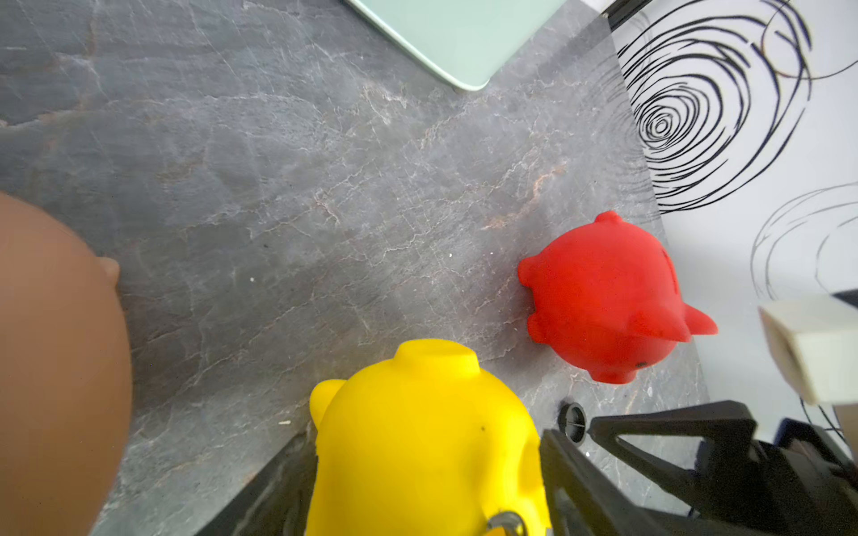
Prompt: What about the red piggy bank near (612, 317), within 3 inches of the jaw tips? Write 1 for yes and 0 for no.
Response: 0

